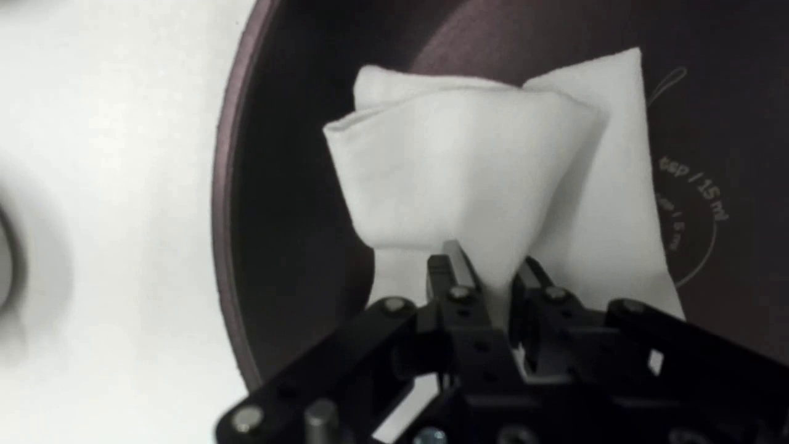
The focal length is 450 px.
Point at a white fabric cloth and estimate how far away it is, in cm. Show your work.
Position in the image: (489, 164)
Edges: (347, 203), (651, 183)
Apparent span = √((651 - 347)² + (203 - 183)²) = 305 px
Real span ≈ 11.0 cm
Depth = focal length · real span / apparent span = 450 · 11.0 / 305 = 16.2 cm
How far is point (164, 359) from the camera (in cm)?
23.0
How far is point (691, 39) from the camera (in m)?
0.168
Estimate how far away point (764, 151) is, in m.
0.173
